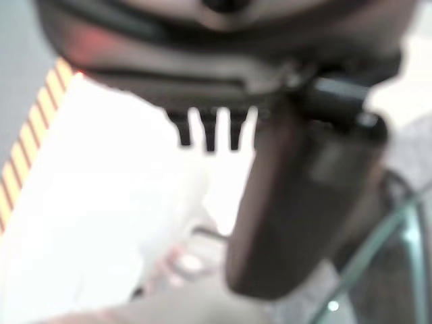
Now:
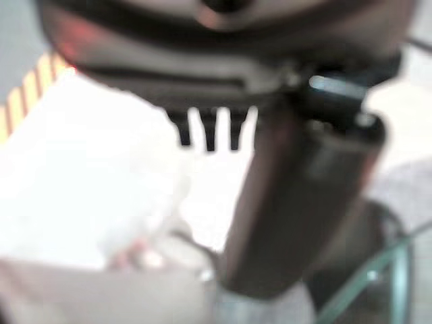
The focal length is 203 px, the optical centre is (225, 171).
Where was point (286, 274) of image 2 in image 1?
on the gripper
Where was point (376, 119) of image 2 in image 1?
on the gripper
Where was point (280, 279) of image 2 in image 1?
on the gripper
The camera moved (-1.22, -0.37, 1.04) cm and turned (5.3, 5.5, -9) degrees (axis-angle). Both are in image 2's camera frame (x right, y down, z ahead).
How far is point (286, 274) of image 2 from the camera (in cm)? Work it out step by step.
Same point in image 1: it moves with the camera, so can't triangulate
Depth by eye ≈ 7.4 cm
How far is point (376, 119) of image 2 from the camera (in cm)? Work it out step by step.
Same point in image 1: it moves with the camera, so can't triangulate
Depth by eye ≈ 4.6 cm
